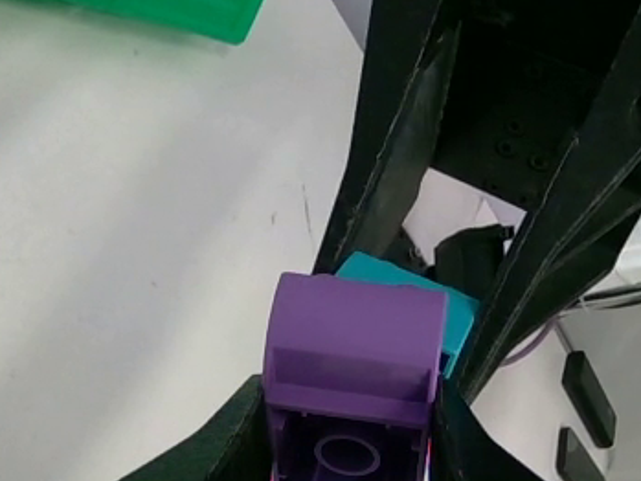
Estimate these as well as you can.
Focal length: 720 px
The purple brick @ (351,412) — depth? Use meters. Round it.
0.13m

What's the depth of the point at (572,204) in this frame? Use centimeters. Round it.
15cm

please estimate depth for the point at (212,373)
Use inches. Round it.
19in

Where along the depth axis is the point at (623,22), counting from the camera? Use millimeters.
161mm

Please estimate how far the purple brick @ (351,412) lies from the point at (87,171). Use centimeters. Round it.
37cm

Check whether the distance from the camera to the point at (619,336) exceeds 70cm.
Yes

